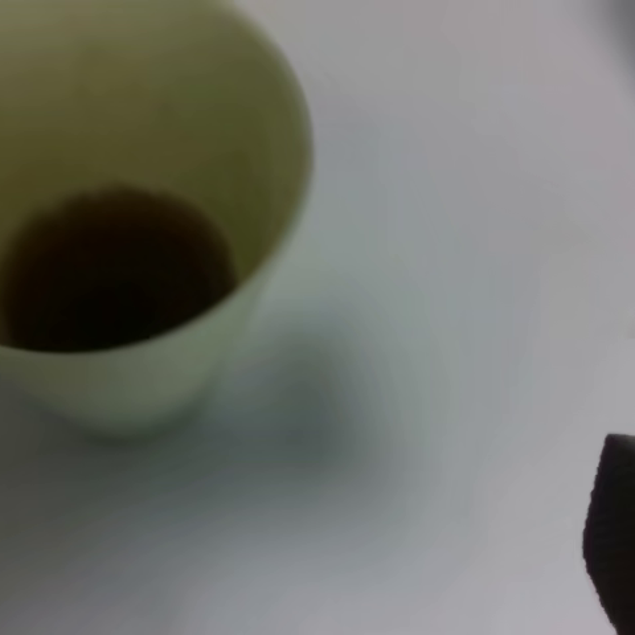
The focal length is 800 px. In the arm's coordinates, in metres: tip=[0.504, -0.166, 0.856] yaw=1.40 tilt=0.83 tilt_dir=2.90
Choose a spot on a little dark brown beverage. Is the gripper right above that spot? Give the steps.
Little dark brown beverage: at (109, 271)
Spot straight below the gripper: (209, 587)
Gap right in the image ≈ -0.028 m
Gap up in the image ≈ 0.079 m
Image right, in the arm's axes = (cos(yaw), sin(yaw)) = (cos(1.40), sin(1.40)) = (0.170, 0.985)
Image up, in the arm's axes = (-sin(yaw), cos(yaw)) = (-0.985, 0.170)
Move = gap right × image right + gap up × image up = -0.028 × (0.170, 0.985) + 0.079 × (-0.985, 0.170) = (-0.083, -0.014) m
New position = tip + move = (0.504, -0.166) + (-0.083, -0.014) = (0.421, -0.180) m
Distance to move = √((-0.083)² + (-0.014)²) = 0.084 m
Lined up (within 0.02 m)? 0.084 ≥ 0.02, so no
